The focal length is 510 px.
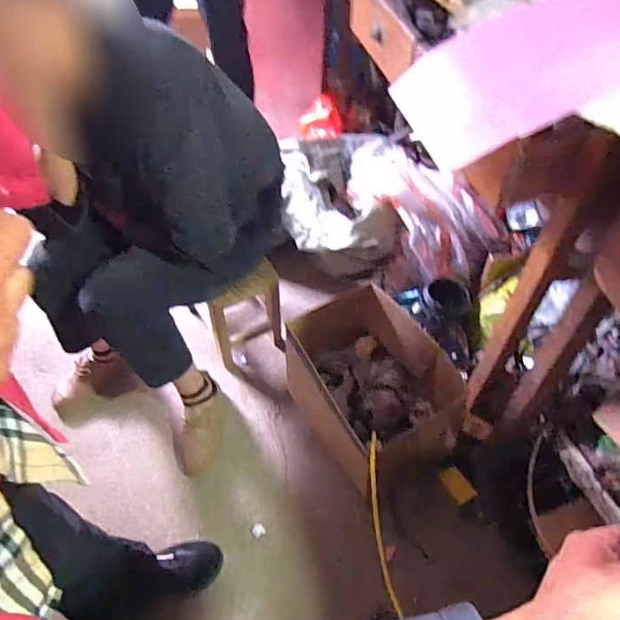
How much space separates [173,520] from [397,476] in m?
0.482

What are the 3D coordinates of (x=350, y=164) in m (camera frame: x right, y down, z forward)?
(0.113, -0.413, 1.477)

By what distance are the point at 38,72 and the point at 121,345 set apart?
1.659 feet

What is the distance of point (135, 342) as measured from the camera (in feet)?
3.399

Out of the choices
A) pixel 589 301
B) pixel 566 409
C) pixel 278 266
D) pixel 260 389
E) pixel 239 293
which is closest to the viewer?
pixel 589 301

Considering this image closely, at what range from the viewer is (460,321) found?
1.238 meters

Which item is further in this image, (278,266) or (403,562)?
(278,266)

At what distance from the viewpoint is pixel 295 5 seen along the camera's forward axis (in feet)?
5.206

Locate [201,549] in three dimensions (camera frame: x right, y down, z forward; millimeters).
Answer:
(-218, 480, 995)

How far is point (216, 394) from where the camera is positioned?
1.186m

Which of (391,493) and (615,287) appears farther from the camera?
(391,493)

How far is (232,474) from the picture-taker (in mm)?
1121

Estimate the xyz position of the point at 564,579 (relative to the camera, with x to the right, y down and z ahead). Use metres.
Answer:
(0.160, 0.171, 0.320)

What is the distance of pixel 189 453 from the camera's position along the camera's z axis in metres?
1.132

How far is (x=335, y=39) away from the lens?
5.143 feet

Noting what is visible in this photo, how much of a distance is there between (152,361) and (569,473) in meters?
0.827

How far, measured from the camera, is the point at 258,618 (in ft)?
3.172

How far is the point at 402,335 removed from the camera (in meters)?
1.126

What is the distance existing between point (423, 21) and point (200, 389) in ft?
2.891

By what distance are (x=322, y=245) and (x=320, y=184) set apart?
0.604 ft

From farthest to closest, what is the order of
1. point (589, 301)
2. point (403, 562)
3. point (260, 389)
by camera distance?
point (260, 389) > point (403, 562) > point (589, 301)

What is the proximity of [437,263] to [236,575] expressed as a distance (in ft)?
2.804
